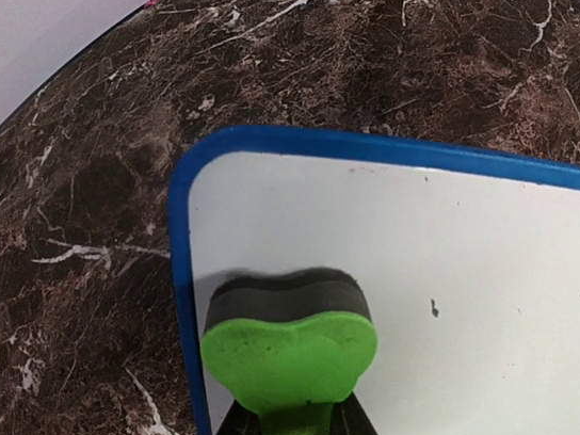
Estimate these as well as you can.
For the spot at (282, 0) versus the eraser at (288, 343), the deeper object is the spot at (282, 0).
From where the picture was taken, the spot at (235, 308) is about eight centimetres away.
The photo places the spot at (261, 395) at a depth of eight centimetres.
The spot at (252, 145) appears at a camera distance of eight centimetres.
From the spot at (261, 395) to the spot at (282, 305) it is two centimetres.
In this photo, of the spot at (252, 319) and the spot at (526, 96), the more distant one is the spot at (526, 96).
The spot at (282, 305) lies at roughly eight centimetres from the camera.
